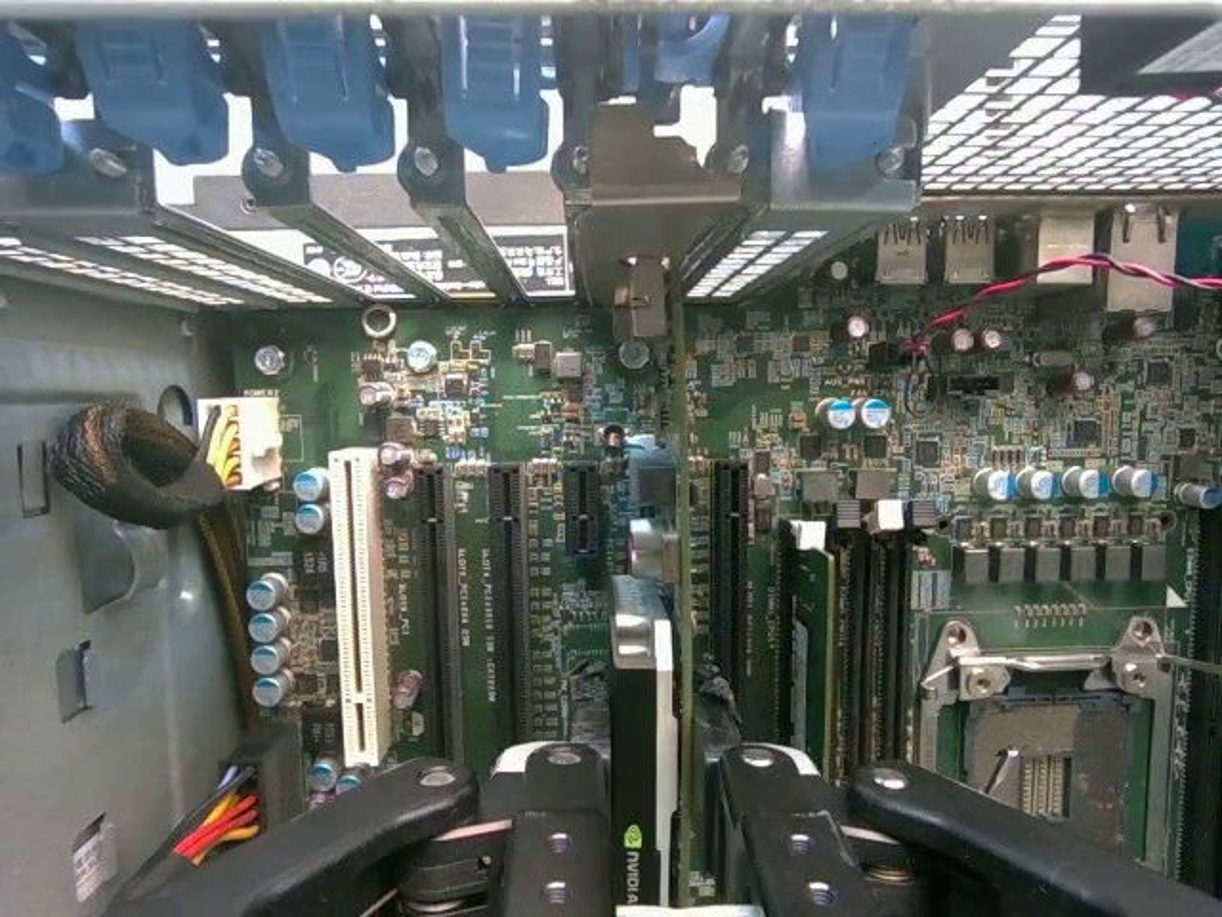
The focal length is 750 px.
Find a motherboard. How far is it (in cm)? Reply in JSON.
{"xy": [944, 543], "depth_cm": 21.6}
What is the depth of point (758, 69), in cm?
9.5
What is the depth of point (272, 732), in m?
0.207
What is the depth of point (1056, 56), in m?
0.099
